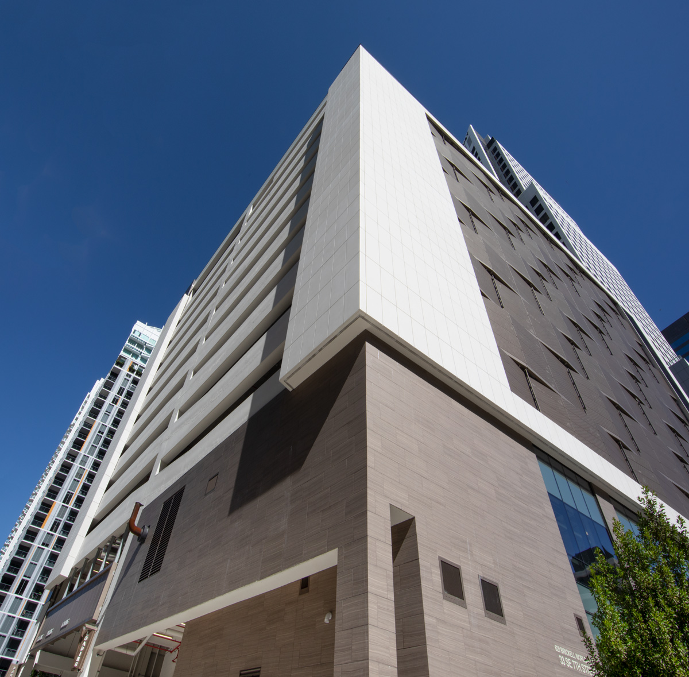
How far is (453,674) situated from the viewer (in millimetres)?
8227

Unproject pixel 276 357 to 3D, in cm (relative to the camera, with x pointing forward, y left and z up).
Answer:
(1867, 282, -79)

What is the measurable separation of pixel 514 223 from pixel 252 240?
65.2 ft

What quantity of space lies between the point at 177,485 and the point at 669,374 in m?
47.9

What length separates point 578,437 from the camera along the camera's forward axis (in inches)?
728

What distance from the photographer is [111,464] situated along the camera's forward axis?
35.7 metres

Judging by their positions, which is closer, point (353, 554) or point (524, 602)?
point (353, 554)

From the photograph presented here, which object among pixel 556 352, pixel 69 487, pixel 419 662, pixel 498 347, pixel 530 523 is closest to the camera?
pixel 419 662

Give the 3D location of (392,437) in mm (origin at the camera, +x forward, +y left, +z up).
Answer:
(10844, -1154, -2392)

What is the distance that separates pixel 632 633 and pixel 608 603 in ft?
3.80

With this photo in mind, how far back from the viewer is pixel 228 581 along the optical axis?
493 inches

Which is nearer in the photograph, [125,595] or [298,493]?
[298,493]

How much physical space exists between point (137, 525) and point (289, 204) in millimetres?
20981

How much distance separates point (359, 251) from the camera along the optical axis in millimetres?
13562

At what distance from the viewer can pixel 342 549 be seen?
9.23m

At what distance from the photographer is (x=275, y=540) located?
37.6 feet

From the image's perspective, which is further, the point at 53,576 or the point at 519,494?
the point at 53,576

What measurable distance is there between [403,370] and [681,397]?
4422cm

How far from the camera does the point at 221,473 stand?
655 inches

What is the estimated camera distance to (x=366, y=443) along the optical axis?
33.2 feet

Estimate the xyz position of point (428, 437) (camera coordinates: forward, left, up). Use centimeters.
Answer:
(1182, -221, -259)

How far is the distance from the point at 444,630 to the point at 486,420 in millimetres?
7283

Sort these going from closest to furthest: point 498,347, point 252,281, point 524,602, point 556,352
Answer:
point 524,602 < point 498,347 < point 556,352 < point 252,281
